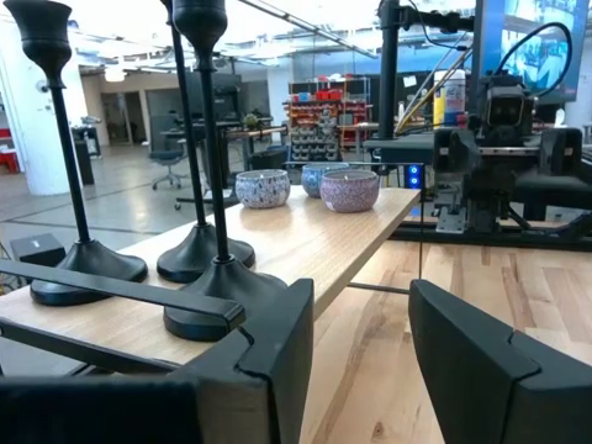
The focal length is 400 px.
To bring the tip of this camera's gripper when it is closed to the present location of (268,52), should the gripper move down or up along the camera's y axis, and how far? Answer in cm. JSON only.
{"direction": "up", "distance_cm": 157.7}

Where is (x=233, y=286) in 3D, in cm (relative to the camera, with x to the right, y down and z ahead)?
(-3.6, 3.8, 23.6)

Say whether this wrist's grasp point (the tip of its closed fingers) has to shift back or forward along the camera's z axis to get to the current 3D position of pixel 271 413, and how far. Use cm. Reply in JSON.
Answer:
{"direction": "back", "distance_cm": 4.8}

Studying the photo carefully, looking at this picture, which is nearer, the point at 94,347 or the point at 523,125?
the point at 94,347

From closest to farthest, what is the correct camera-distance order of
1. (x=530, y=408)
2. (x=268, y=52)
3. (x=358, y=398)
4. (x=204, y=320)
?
(x=530, y=408) < (x=204, y=320) < (x=358, y=398) < (x=268, y=52)

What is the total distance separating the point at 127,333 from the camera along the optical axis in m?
0.243

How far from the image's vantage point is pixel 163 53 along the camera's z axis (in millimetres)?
3941

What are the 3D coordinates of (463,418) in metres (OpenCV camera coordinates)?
(0.031, 0.037, 0.071)

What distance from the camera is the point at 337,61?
3.761 metres

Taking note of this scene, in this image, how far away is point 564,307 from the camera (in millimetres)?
511

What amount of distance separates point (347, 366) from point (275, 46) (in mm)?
3709

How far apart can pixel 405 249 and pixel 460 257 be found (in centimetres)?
10.5

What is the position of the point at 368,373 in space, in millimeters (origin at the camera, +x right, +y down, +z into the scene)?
(75, 155, 403)

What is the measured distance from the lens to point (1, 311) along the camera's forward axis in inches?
10.99

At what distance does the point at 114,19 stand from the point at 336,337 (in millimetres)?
4323

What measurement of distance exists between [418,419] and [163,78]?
4382 millimetres

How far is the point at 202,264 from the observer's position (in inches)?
11.72

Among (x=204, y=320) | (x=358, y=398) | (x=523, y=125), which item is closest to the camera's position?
(x=204, y=320)

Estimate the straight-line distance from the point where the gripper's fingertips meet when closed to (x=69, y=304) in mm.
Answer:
245

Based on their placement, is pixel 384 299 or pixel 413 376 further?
pixel 384 299

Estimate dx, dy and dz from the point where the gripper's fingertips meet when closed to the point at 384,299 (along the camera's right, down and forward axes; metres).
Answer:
(0.109, 0.091, 0.459)

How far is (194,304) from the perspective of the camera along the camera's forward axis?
0.217m

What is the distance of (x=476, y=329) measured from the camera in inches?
2.83

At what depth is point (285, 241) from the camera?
378mm

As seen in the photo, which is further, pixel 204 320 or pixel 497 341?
pixel 204 320

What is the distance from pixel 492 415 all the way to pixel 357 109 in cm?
364.8

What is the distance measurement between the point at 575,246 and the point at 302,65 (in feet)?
11.251
